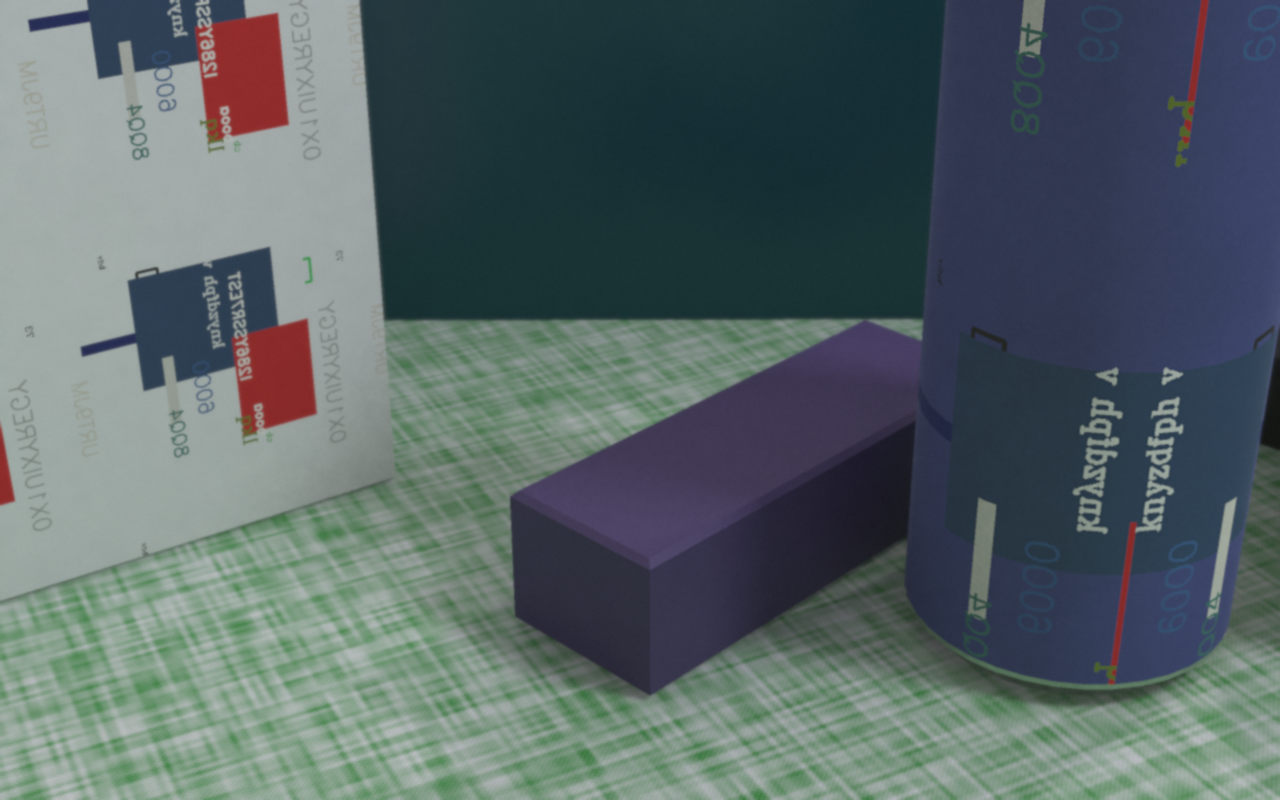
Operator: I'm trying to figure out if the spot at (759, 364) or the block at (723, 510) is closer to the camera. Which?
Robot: block at (723, 510)
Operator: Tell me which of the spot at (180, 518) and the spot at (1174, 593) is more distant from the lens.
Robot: spot at (180, 518)
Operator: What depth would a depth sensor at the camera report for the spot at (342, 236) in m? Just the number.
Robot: 0.33
